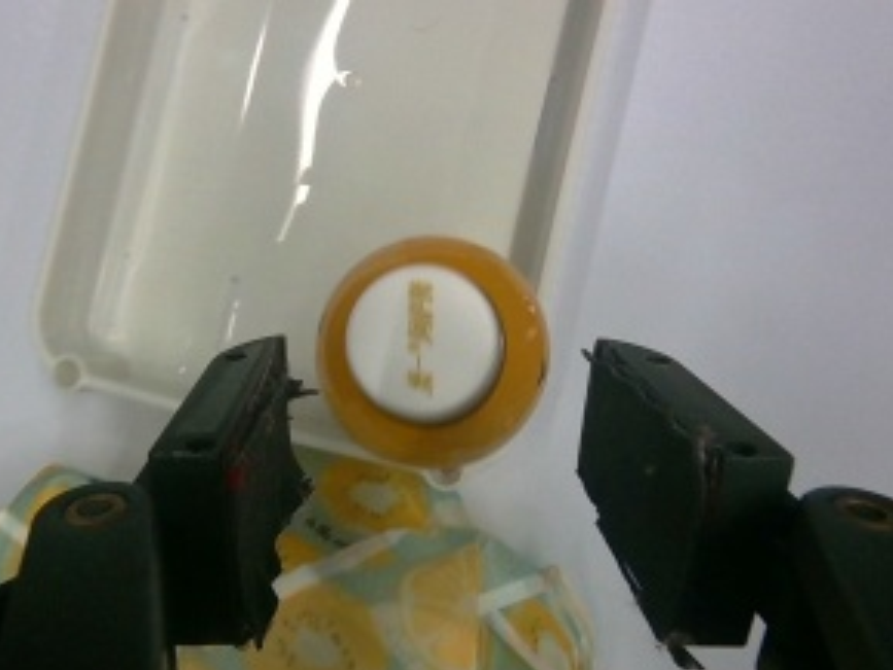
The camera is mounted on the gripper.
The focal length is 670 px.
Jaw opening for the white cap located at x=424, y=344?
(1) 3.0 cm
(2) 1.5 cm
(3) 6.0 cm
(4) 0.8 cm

(1)

